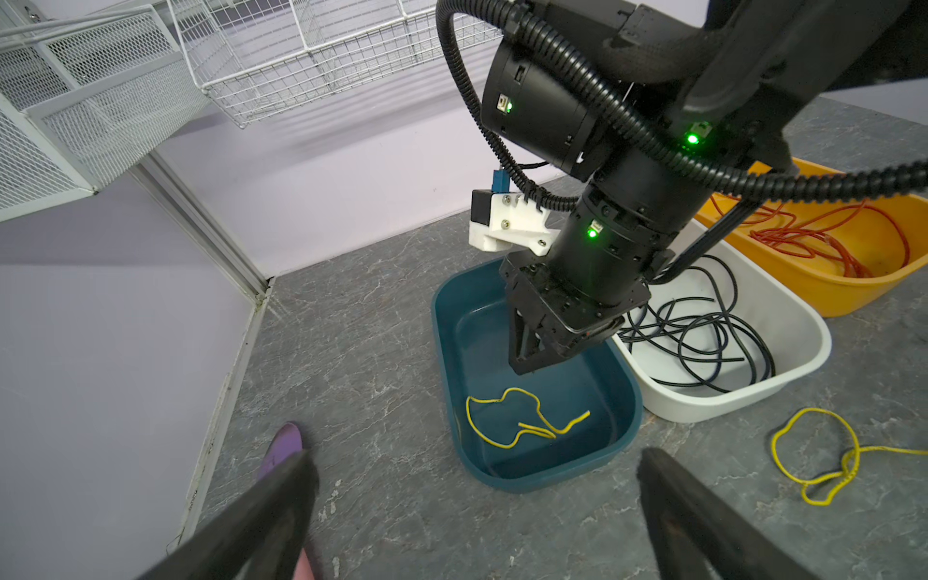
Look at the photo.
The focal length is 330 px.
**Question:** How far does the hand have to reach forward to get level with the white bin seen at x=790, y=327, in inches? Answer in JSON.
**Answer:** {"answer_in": 7.3}

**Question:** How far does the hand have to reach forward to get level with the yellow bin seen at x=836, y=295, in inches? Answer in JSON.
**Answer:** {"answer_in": 8.2}

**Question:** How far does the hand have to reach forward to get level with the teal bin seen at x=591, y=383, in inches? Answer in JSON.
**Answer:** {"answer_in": 8.1}

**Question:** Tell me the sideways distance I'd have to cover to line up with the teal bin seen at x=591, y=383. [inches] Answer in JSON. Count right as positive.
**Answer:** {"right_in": 5.2}

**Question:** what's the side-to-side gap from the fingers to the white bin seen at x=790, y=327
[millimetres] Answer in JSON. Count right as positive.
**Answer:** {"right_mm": 297}

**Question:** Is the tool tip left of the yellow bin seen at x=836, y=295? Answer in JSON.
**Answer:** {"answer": true}

